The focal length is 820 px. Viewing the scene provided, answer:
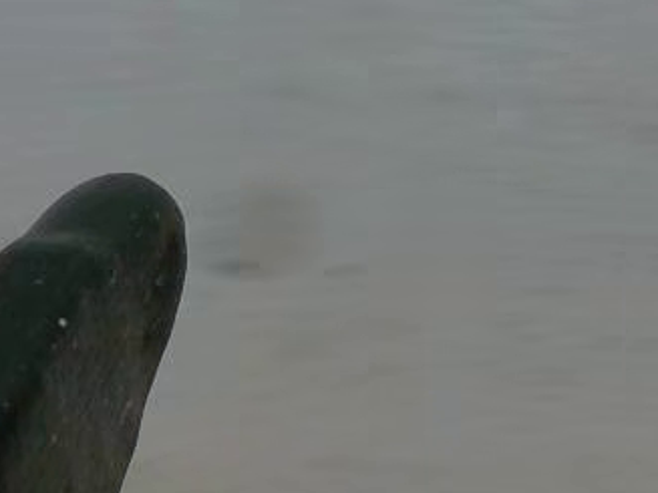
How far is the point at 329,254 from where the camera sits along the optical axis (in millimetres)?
206

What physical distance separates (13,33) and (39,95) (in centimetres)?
1.5

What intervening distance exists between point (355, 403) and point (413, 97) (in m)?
0.085

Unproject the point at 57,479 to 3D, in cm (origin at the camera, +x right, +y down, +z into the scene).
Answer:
(-2.2, 1.9, 7.0)

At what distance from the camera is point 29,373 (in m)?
0.065

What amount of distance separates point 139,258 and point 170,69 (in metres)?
0.108

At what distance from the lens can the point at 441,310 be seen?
8.48 inches

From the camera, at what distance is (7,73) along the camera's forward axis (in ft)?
0.599

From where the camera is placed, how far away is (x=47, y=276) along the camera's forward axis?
0.074 meters

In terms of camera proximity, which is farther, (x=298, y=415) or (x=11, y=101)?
(x=298, y=415)

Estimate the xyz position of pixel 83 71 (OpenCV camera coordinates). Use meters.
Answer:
(-0.055, -0.039, 0.183)

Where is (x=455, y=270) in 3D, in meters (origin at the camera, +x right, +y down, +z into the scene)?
(0.033, 0.006, 0.211)

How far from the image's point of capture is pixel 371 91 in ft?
0.623

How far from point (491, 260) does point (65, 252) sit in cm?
14.9

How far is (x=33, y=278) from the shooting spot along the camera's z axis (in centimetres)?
7.3

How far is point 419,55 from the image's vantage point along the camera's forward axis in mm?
187

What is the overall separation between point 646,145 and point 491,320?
0.198ft

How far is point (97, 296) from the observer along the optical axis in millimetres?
74

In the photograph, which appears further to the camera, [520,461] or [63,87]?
[520,461]

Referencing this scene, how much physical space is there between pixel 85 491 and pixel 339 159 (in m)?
0.130

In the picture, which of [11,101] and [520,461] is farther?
[520,461]
